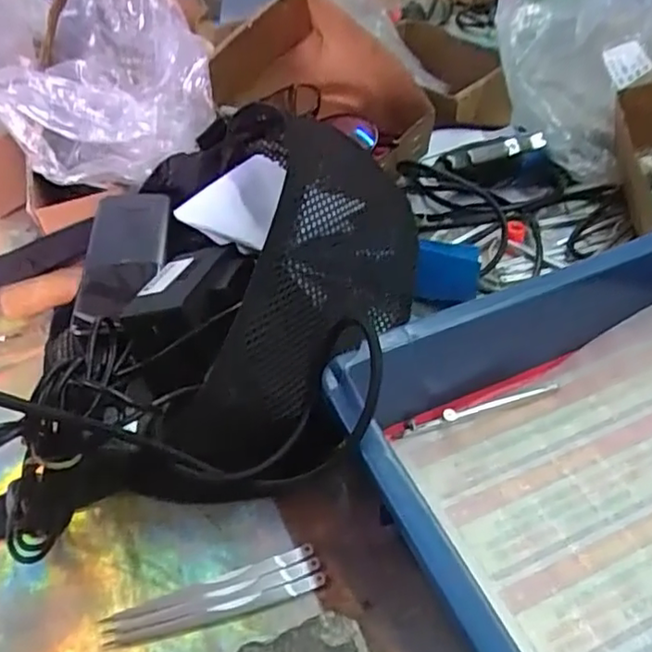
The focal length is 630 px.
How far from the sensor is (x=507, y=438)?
1.223 ft

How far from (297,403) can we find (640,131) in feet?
1.287

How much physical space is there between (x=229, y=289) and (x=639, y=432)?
25.2cm

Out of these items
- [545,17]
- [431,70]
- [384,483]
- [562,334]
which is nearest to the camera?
[384,483]

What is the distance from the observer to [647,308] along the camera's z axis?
423 millimetres

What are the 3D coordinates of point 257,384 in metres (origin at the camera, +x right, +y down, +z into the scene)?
(-0.035, 0.030, 0.322)

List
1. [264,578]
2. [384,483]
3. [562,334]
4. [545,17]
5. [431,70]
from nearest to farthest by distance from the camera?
[384,483]
[264,578]
[562,334]
[545,17]
[431,70]

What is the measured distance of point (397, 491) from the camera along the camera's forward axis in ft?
0.919

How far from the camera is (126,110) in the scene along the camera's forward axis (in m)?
0.439

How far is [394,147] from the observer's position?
45.4 centimetres

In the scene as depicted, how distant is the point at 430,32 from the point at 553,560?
552mm

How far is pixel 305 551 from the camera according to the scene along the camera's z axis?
332mm

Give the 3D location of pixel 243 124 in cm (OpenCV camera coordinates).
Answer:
(-5.5, -13.5, 42.4)

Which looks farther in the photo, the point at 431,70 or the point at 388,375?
the point at 431,70

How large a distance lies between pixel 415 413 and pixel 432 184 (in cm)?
22.2

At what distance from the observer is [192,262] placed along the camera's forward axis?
0.375 metres

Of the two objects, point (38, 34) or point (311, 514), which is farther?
point (38, 34)

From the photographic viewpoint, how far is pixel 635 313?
422 mm

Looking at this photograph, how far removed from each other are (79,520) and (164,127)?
0.254 m

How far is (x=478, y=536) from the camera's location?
33.0 centimetres

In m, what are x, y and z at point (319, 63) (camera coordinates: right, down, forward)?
(-0.005, -0.218, 0.528)

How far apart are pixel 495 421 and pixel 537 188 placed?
261 millimetres

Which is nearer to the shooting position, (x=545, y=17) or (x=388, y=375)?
(x=388, y=375)
